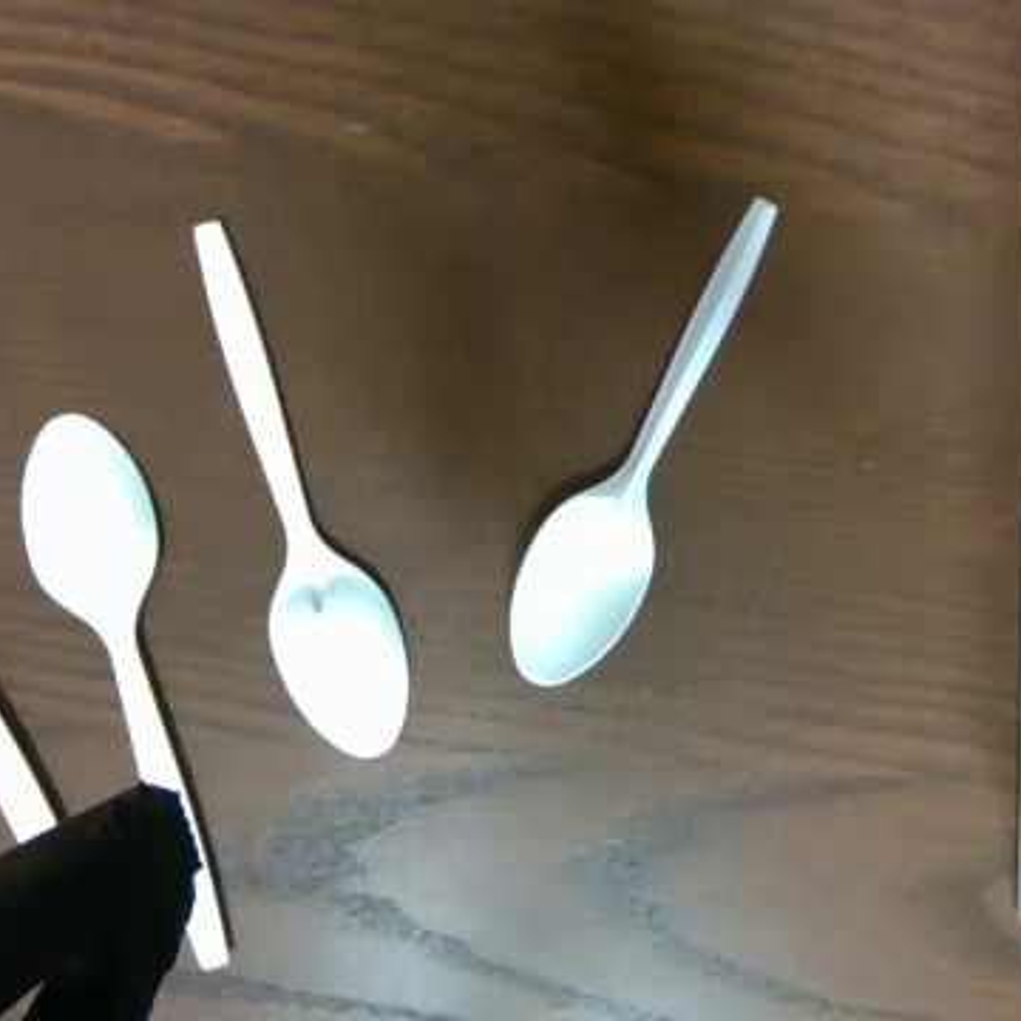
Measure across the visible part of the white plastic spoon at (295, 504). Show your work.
Physical span ~ 17.2 cm
Opposite edges: (211, 221), (371, 757)
Span in the image = sqrt((371 - 211)**2 + (757 - 221)**2) = 559 px
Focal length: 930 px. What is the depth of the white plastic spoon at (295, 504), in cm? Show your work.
Depth = focal length * physical span / span in the image = 930 * 17.2 / 559 = 28.6 cm
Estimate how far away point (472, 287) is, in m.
0.29
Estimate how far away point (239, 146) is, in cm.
28.6
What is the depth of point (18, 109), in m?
0.28
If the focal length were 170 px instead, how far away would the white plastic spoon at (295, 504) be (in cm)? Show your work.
Depth = focal length * physical span / span in the image = 170 * 17.2 / 559 = 5.2 cm
